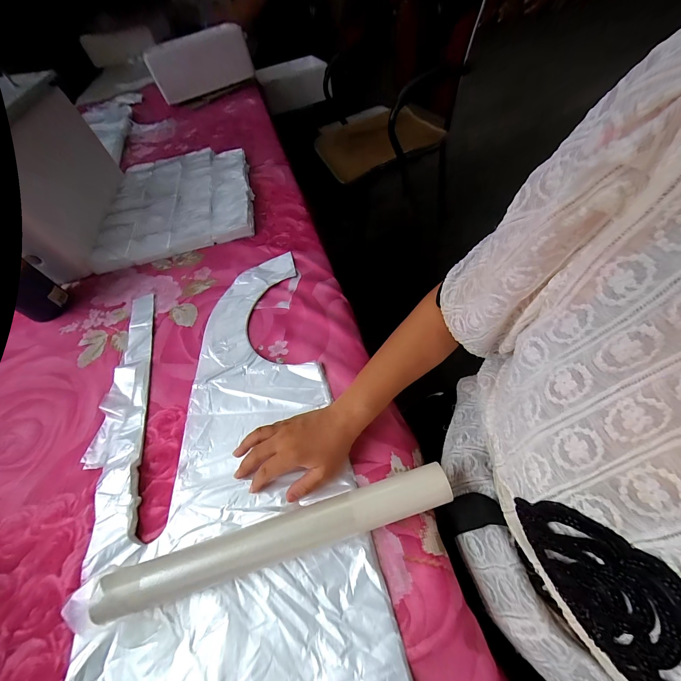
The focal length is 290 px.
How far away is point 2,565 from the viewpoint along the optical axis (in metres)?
0.33

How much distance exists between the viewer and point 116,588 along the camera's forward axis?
277 millimetres

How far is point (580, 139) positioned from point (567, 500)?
21.5 cm

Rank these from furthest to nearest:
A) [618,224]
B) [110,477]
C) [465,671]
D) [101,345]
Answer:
[101,345] > [110,477] > [465,671] > [618,224]

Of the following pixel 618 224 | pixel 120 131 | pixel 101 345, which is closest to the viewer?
pixel 618 224

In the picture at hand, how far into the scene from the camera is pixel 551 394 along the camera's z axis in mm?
184

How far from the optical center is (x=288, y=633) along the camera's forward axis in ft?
0.89

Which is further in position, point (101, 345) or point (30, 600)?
point (101, 345)

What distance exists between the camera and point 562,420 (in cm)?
18.2

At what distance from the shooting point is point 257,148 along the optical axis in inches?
33.07

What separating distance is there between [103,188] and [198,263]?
0.36 metres

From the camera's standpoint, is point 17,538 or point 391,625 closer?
point 391,625

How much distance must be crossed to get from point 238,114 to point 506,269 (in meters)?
1.18

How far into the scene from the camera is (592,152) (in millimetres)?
151

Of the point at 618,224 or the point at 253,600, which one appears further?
the point at 253,600

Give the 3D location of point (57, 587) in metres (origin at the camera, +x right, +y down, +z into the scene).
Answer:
(-0.305, 0.266, 0.312)

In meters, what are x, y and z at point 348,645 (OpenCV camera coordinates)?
(0.007, 0.273, 0.259)

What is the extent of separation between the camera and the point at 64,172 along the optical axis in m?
0.61

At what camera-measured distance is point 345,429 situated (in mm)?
330

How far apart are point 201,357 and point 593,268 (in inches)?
18.56

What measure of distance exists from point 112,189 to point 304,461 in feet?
2.69

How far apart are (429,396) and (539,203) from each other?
357mm

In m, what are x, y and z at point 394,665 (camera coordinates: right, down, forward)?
(0.046, 0.277, 0.247)
